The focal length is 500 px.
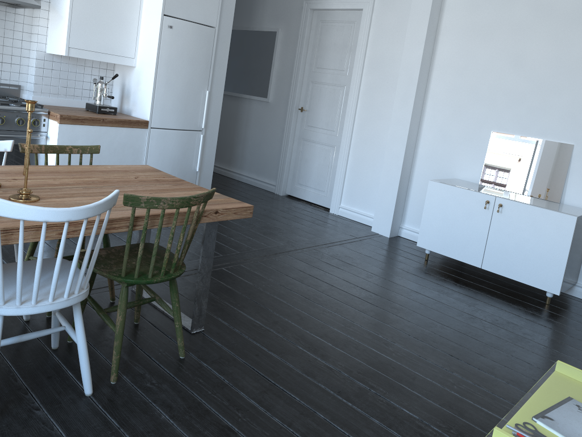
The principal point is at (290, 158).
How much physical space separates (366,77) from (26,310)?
447 centimetres

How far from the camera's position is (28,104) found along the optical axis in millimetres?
2016

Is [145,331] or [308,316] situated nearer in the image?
[145,331]

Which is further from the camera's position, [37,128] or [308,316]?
[37,128]

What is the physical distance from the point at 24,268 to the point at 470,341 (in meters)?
2.47

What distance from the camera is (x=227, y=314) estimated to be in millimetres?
2894

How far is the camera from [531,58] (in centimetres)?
443

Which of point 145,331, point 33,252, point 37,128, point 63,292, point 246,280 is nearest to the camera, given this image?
point 63,292

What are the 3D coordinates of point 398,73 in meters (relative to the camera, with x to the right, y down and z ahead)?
(1.14, -0.90, 5.32)

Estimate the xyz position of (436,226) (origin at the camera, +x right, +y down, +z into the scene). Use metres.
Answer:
(1.28, 0.60, 4.42)

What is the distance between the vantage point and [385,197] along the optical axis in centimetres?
518

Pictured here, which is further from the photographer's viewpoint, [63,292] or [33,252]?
[33,252]

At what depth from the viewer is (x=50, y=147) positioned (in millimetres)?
2850

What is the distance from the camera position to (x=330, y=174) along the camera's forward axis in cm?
599

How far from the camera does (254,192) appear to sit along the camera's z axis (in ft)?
20.9

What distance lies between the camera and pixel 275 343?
8.68 ft

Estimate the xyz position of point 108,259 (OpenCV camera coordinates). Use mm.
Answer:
(-828, 458, 2274)

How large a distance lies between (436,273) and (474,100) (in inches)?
67.1

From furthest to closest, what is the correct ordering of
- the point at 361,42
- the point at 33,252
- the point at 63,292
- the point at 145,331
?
the point at 361,42
the point at 33,252
the point at 145,331
the point at 63,292

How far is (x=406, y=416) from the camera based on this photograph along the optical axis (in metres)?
2.19

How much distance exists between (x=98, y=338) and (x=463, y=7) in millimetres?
4245

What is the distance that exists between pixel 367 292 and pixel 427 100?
2.32 m

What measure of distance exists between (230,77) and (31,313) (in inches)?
221
